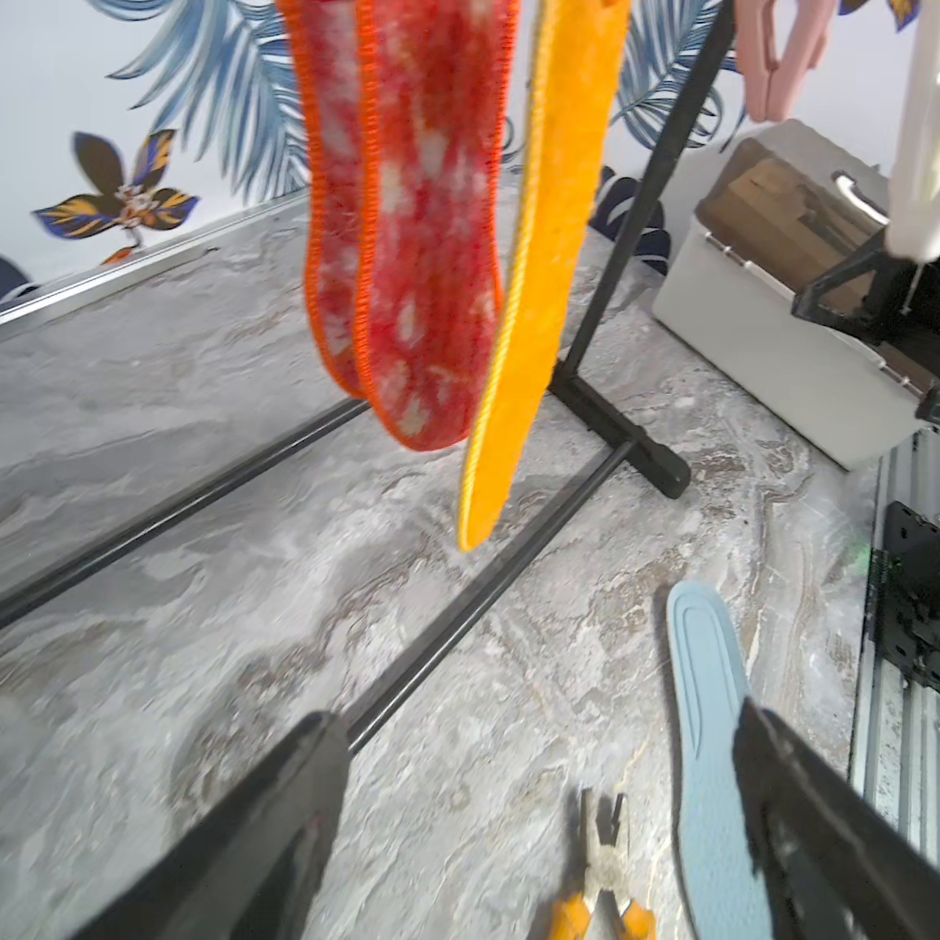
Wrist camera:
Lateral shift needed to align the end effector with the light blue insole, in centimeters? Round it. 12 cm right
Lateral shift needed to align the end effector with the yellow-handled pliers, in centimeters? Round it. 4 cm right
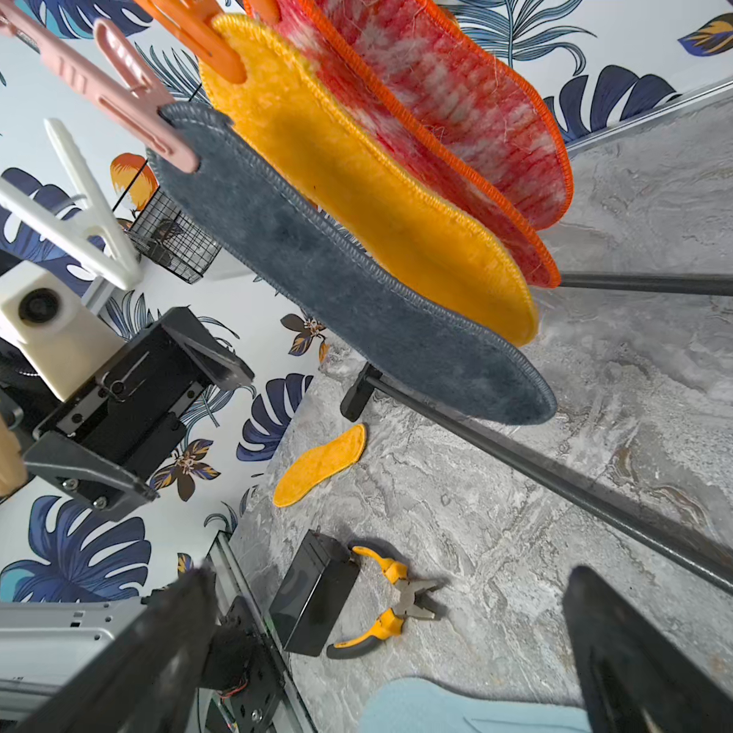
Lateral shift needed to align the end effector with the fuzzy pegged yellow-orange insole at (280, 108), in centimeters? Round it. 5 cm left
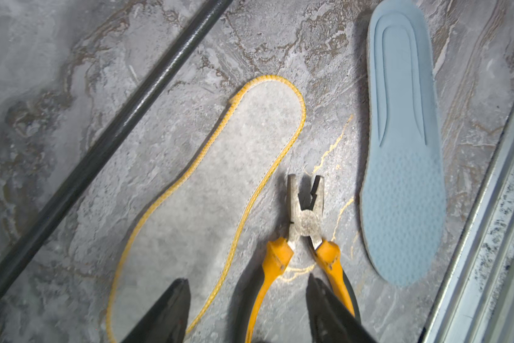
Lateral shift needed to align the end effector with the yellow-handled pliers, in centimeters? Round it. 5 cm right
